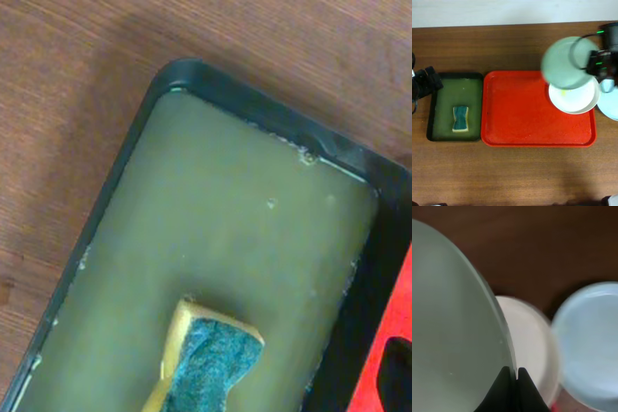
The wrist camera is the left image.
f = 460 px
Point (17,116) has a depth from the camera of 0.279 m.
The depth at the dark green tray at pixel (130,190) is 0.292 m.
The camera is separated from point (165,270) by 0.296 m.
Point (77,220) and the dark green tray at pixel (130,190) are 0.039 m apart.
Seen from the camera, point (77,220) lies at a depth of 0.286 m.
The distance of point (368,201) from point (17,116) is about 0.248 m.
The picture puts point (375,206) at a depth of 0.336 m.
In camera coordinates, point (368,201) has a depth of 0.336 m.
